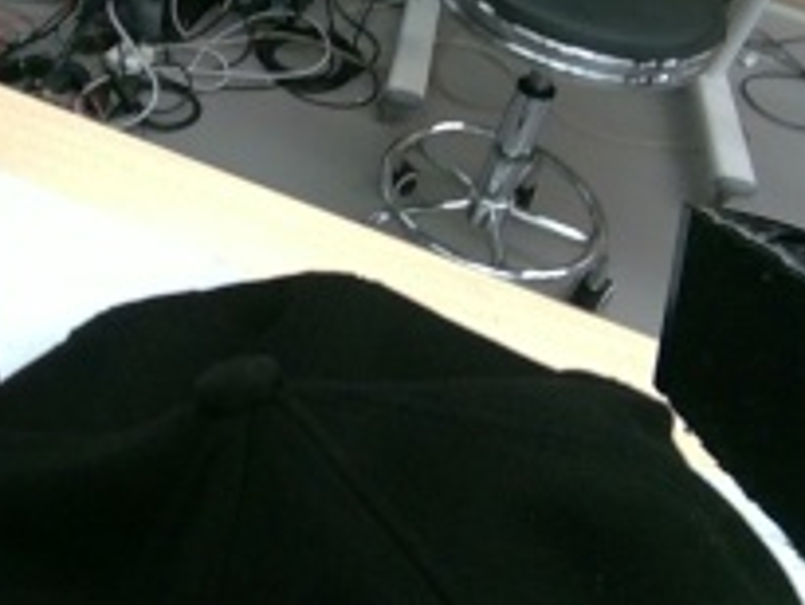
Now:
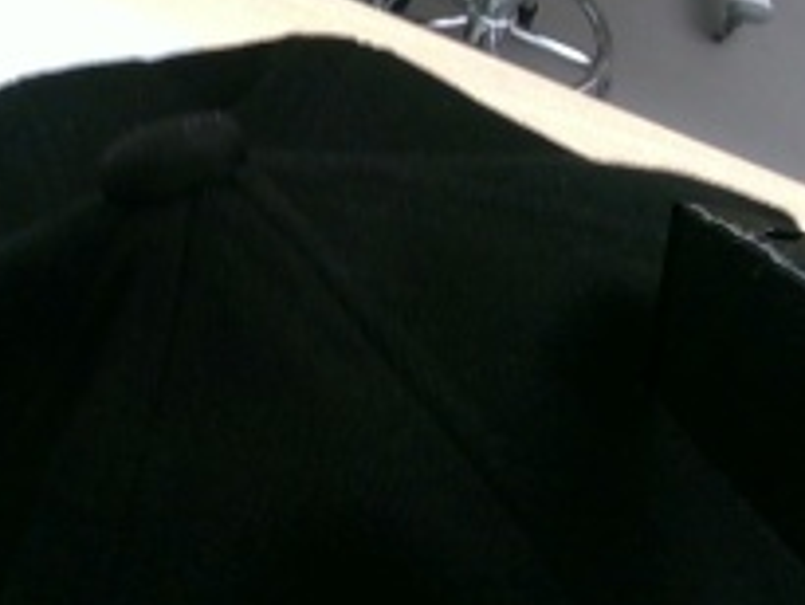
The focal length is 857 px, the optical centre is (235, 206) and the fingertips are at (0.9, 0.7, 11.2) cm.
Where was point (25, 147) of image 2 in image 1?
[125, 363]
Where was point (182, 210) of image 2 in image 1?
[245, 418]
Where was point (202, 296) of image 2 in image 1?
[253, 472]
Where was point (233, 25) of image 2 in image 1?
[261, 245]
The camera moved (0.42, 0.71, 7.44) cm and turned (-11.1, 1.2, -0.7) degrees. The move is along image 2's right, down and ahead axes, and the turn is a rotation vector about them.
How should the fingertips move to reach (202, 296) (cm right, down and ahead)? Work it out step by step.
In image 1: (253, 472)
Lens distortion: small
Corrected for the turn = (253, 472) rotated by (11.1, -1.2, 0.7) degrees = (233, 298)
Shift in x = 233 - 202 = 31 px
Pixels from centre = 233 - 235 = -2 px
Depth = (focal length * move right - pixels from centre * move ahead) / shift = (857 * 0.42 - (-2) * 7.44) / 31 = (359.94 - (-14.88)) / 31 = 374.82 / 31 = 12.1 cm
Right of the camera = (x - centre x) * depth / focal length = (202 - 235) * 12.1 / 857 = -0.5 cm
Down from the camera = (y - centre y) * depth / focal length = (296 - 206) * 12.1 / 857 = 1.3 cm
Offset = (right, down, depth) - fingertips = (-0.5, 1.3, 12.1) - (0.9, 0.7, 11.2) = (-1.4, 0.6, 0.9) cm
Between the fingers? maybe
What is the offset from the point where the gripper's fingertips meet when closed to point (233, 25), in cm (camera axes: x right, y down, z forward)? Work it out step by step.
In image 1: (261, 245)
Lens distortion: small
Corrected for the turn = (261, 245) rotated by (11.1, -1.2, 0.7) degrees = (244, 78)
Shift in y = 78 - 25 = 53 px
Pixels from centre = 78 - 206 = -128 px
Depth = (focal length * move down - pixels from centre * move ahead) / shift = (857 * 0.71 - (-128) * 7.44) / 53 = (608.47 - (-952.32)) / 53 = 1560.79 / 53 = 29.4 cm
Right of the camera = (x - centre x) * depth / focal length = (233 - 235) * 29.4 / 857 = -0.1 cm
Down from the camera = (y - centre y) * depth / focal length = (25 - 206) * 29.4 / 857 = -6.2 cm
Offset = (right, down, depth) - fingertips = (-0.1, -6.2, 29.4) - (0.9, 0.7, 11.2) = (-1.0, -6.9, 18.2) cm
Between the fingers? no
